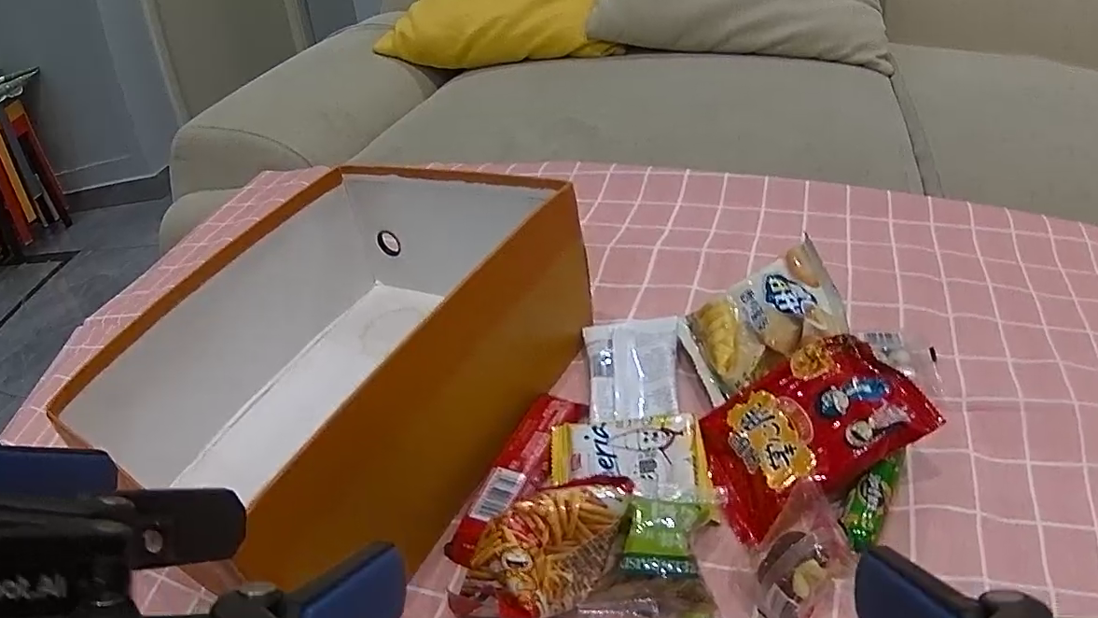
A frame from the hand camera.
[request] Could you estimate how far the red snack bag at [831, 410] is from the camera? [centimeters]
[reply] approx. 35.4 centimeters
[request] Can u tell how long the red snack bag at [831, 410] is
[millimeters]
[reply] approx. 115 millimeters
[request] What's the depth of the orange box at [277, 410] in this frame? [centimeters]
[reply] approx. 45.0 centimeters
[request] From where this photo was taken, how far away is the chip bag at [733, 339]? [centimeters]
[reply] approx. 41.2 centimeters
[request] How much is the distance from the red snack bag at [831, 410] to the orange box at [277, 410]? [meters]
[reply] approx. 0.368 meters
